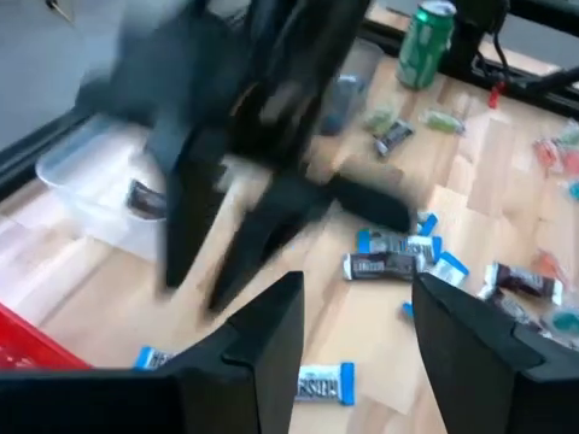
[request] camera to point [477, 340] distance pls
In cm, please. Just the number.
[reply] 7
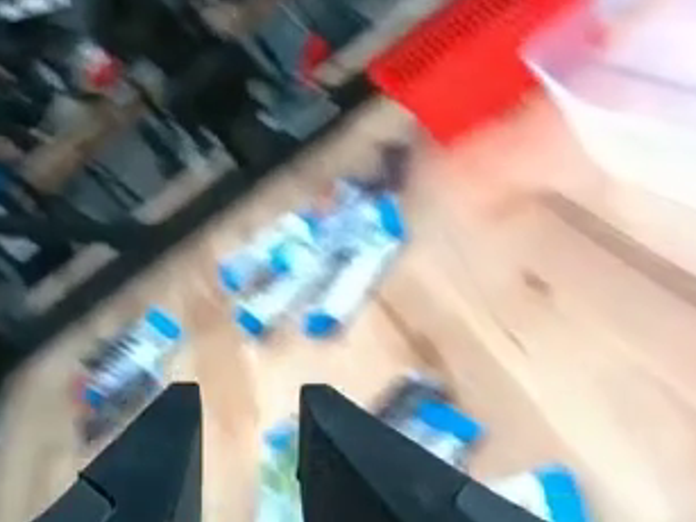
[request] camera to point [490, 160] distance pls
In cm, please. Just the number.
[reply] 52
